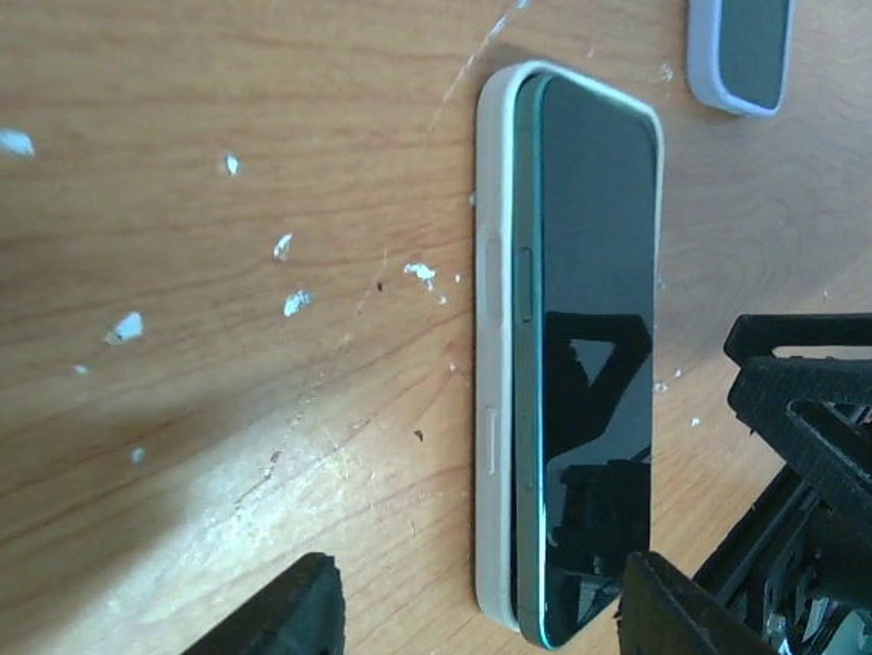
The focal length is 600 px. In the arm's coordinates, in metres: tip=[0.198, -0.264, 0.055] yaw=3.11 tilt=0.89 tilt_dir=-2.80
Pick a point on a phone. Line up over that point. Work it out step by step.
Phone: pixel (589, 141)
Going straight down, the gripper lands at: (313, 515)
Gap right in the image ≈ 0.075 m
Gap up in the image ≈ 0.084 m
Image right, in the arm's axes = (cos(yaw), sin(yaw)) = (cos(3.11), sin(3.11)) = (-1.000, 0.032)
Image up, in the arm's axes = (-sin(yaw), cos(yaw)) = (-0.032, -1.000)
Move = gap right × image right + gap up × image up = 0.075 × (-1.000, 0.032) + 0.084 × (-0.032, -1.000) = (-0.078, -0.082) m
Goal = tip + move = (0.198, -0.264) + (-0.078, -0.082) = (0.120, -0.346) m
Length of the move = √((-0.078)² + (-0.082)²) = 0.113 m
Already lined up (within 0.02 m)? 0.113 ≥ 0.02, so no
